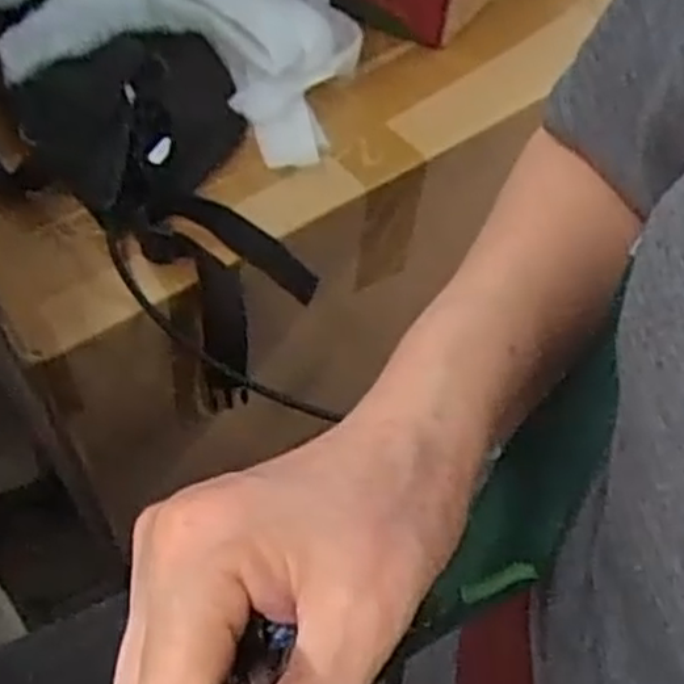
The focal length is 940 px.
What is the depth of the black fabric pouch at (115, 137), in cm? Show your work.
Edge pixels: (38, 161), (232, 80)
True size ≈ 14.2 cm
Size in the image = √((232 − 38)² + (161 − 80)²) = 210 px
Depth = focal length × true size ÷ size in the image = 940 × 14.2 ÷ 210 = 63.6 cm
